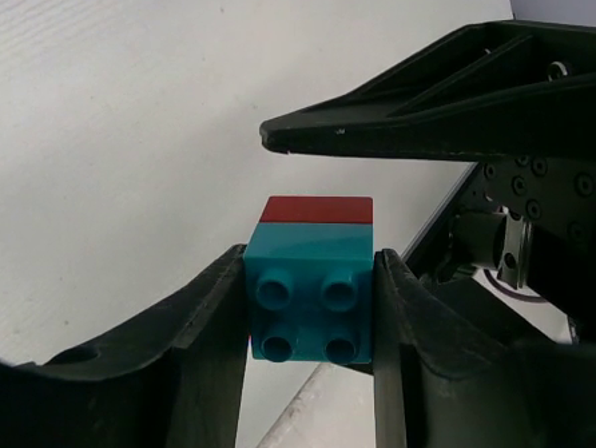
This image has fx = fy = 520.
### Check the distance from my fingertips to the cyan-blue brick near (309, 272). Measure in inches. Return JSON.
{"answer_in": 0.9}

